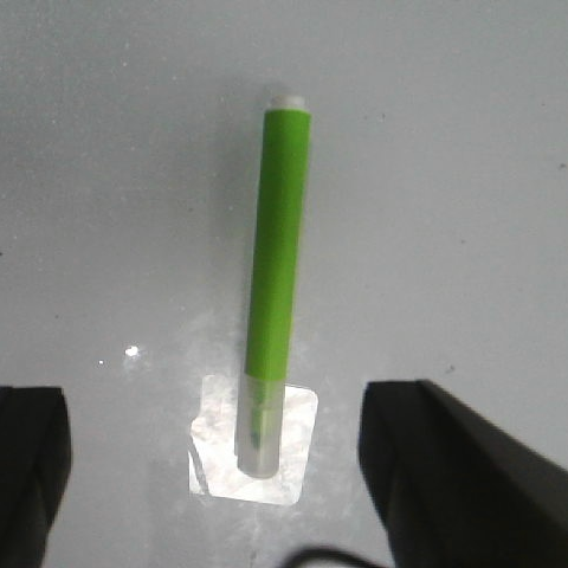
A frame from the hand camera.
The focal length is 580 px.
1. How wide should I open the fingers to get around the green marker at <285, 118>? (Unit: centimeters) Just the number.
1.5
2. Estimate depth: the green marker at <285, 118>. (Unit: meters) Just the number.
0.192
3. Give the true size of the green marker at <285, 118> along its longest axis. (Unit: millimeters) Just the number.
139
